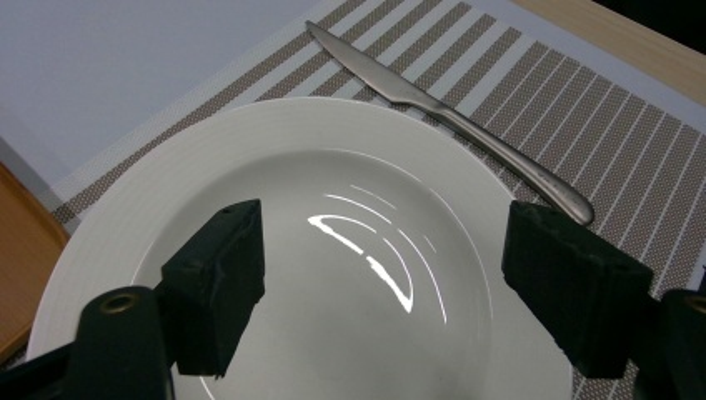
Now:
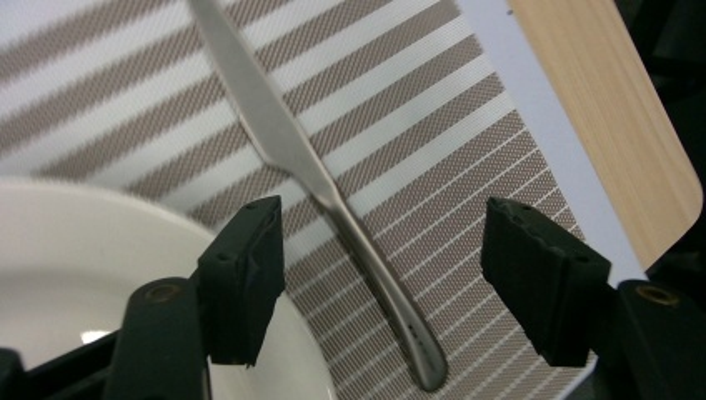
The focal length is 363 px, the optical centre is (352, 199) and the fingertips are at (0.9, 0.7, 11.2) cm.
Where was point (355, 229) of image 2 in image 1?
[468, 124]
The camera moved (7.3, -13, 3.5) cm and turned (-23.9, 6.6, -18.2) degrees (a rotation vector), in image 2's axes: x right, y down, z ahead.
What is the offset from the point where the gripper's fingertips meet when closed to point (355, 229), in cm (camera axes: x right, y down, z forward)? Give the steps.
Match in image 1: (468, 124)
Lens distortion: small
With the camera's turn undone = (468, 124) rotated by (23.9, -6.6, 18.2) degrees = (485, -8)
Parallax in y = -8 - 229 = -237 px
Pixels from centre = -8 - 199 = -207 px
Depth = (focal length * move down - pixels from centre * move ahead) / parallax = (363 * (-13) - (-207) * 3.5) / (-237) = (-4719 - (-724.5)) / (-237) = -3994.5 / (-237) = 16.9 cm
Right of the camera = (x - centre x) * depth / focal length = (355 - 352) * 16.9 / 363 = 0.1 cm
Down from the camera = (y - centre y) * depth / focal length = (229 - 199) * 16.9 / 363 = 1.4 cm
From the fingertips = (right, down, depth) - fingertips = (0.1, 1.4, 16.9) - (0.9, 0.7, 11.2) = (-0.8, 0.7, 5.7) cm
Between the fingers? no
